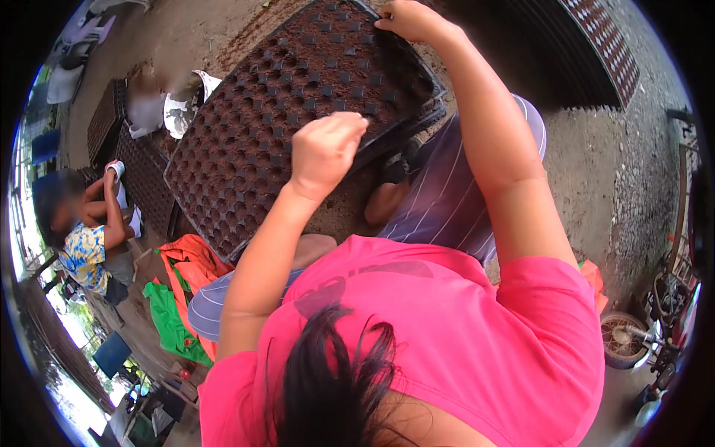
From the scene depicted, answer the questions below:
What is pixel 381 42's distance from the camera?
0.917ft

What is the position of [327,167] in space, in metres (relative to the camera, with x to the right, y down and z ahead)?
(-0.038, -0.064, 0.263)

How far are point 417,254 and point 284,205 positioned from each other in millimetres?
202

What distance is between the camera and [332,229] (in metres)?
0.722

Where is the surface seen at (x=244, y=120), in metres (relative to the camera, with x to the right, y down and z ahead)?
(-0.206, -0.182, 0.344)

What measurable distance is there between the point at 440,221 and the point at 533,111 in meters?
0.228

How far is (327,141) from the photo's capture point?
24.6cm

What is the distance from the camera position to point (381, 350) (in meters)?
0.143

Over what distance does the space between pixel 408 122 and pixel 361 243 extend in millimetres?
236

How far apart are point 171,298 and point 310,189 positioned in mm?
1344

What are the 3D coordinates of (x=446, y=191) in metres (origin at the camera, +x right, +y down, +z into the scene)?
(0.125, -0.044, 0.311)

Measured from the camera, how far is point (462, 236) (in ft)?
1.051

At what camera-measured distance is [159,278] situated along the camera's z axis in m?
1.030

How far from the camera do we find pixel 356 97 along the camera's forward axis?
318 mm

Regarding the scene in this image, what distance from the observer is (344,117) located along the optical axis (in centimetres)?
26.0

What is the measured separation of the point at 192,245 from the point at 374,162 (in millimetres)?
810

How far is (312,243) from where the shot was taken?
660 millimetres

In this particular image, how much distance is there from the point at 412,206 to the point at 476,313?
225 millimetres
